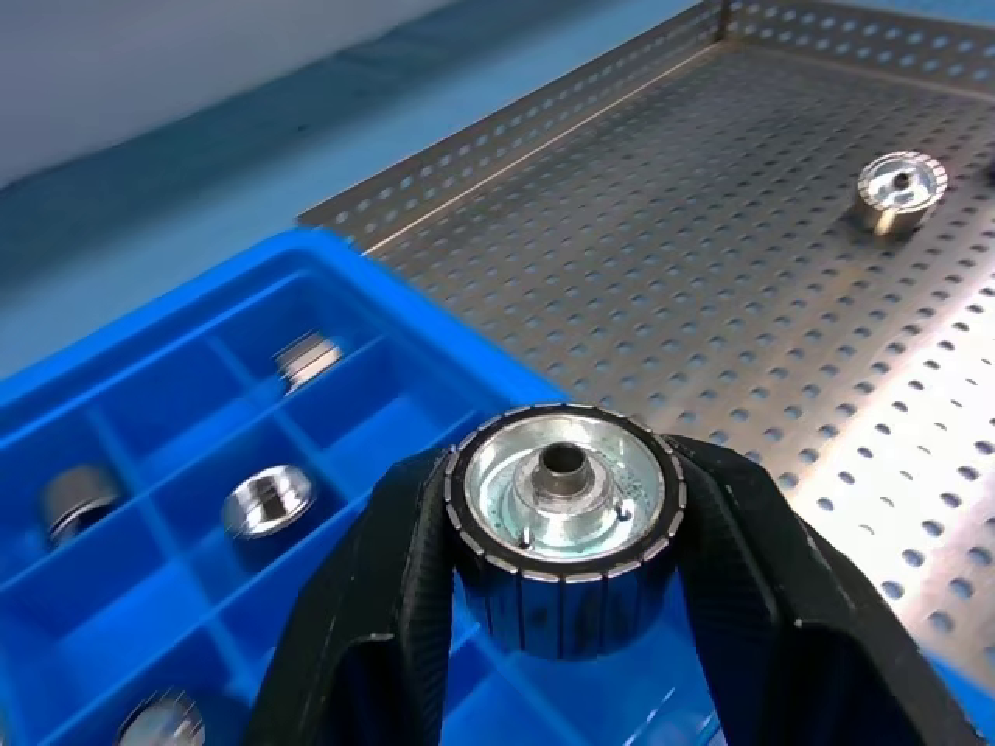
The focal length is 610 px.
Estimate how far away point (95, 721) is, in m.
0.166
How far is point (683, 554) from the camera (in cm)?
8.7
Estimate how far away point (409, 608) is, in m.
0.066
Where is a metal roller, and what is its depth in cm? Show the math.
Position in the image: (565, 493)
Edge pixels: (565, 404), (565, 658)
Size in pixels = 658 - 404 = 254 px
Real size: about 4.0 cm
Depth = focal length * real size / size in pixels = 610 * 4.0 / 254 = 9.6 cm
